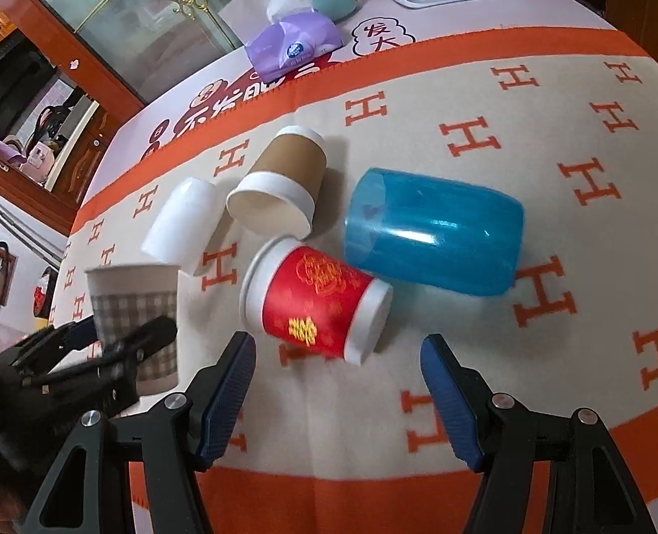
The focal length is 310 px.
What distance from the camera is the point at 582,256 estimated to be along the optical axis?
17.3cm

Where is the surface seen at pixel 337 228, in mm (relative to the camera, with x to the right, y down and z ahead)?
(7, -33, 264)

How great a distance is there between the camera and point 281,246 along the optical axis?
7.71 inches

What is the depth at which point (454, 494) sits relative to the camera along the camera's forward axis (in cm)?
15.1

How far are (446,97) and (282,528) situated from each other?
0.429 meters

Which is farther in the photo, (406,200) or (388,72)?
(388,72)

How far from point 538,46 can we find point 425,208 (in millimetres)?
343

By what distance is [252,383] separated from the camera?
0.238 metres

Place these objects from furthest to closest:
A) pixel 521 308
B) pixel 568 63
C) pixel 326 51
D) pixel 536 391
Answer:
pixel 326 51
pixel 568 63
pixel 521 308
pixel 536 391

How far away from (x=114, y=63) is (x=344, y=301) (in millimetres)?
888

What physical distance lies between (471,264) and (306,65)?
410 mm

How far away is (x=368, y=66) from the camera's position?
1.133 ft

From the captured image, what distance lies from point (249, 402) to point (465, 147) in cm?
28.9

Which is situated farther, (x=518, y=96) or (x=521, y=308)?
(x=518, y=96)

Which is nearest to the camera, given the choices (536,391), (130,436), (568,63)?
(130,436)

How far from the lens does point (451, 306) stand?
0.203 metres

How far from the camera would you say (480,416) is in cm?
7.1

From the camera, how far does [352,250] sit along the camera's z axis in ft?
0.633

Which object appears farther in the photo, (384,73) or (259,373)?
(384,73)

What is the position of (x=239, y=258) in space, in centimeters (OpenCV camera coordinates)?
(-8.8, -0.8, 29.5)

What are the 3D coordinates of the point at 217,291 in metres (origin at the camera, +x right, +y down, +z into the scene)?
(-0.109, 0.024, 0.290)

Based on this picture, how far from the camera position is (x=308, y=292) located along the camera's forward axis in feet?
0.583

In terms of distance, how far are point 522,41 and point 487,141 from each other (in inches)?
8.65
